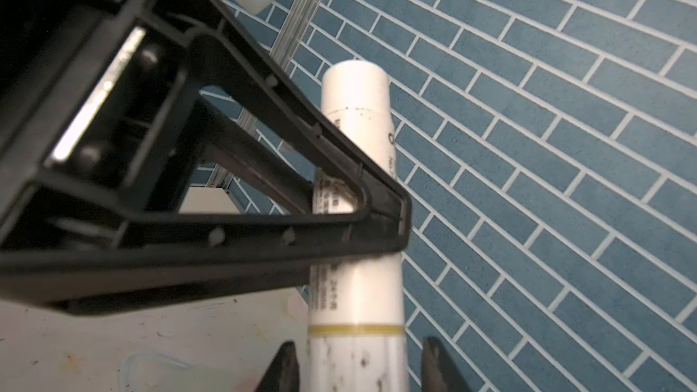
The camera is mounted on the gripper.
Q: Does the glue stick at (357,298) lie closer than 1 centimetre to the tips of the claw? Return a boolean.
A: false
